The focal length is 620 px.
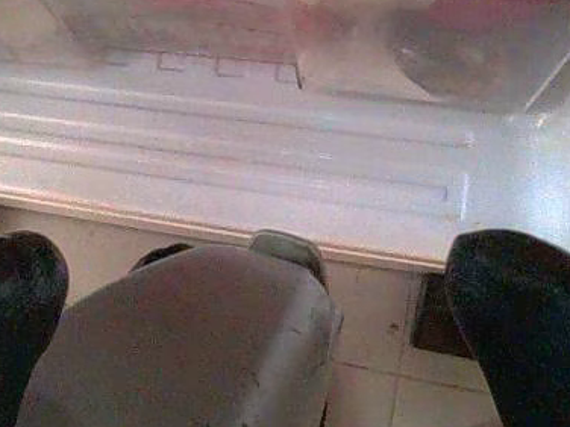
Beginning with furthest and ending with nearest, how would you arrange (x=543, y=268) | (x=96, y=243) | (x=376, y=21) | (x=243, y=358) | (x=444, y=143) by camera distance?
(x=96, y=243)
(x=444, y=143)
(x=376, y=21)
(x=243, y=358)
(x=543, y=268)

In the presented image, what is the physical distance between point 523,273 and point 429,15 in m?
0.336

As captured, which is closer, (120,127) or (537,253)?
(537,253)

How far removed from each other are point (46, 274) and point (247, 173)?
0.434 m

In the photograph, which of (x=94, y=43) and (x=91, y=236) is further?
(x=91, y=236)

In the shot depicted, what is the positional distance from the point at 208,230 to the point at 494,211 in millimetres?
233

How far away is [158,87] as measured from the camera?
21.55 inches

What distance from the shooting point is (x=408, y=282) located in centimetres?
58.6

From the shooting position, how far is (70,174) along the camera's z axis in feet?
1.796

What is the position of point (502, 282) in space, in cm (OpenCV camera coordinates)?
(3.0, 0.9, 8.9)

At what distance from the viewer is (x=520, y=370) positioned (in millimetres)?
86

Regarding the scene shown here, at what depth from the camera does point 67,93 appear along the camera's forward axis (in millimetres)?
564

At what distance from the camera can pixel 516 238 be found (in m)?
0.095

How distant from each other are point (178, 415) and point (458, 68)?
1.285 feet

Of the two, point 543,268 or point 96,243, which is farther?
point 96,243

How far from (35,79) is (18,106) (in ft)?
0.101

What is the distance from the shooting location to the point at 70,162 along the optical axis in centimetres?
55.0

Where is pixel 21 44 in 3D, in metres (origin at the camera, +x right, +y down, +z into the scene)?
(-0.235, -0.151, 0.527)

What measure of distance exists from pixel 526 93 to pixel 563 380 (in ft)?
1.414

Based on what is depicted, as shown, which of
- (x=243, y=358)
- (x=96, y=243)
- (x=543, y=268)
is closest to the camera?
(x=543, y=268)

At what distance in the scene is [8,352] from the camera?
0.080 m

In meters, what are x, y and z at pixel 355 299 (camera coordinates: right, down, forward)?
(0.064, 0.080, 0.588)

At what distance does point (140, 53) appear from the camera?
538 mm
